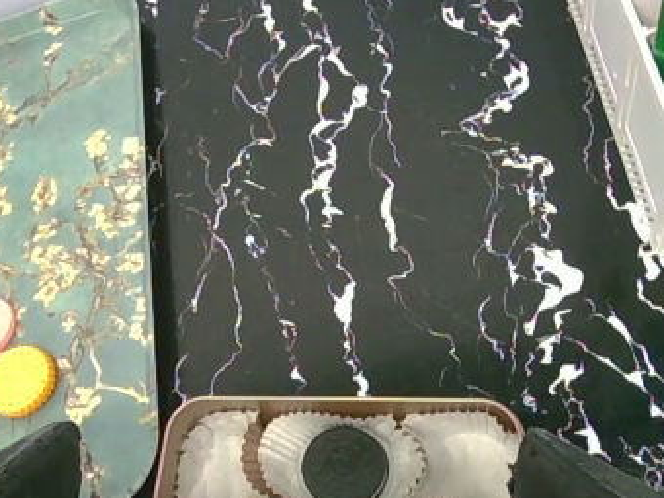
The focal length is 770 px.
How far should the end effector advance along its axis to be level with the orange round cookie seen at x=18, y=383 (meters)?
about 0.218 m
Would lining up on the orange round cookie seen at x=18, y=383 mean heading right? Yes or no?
no
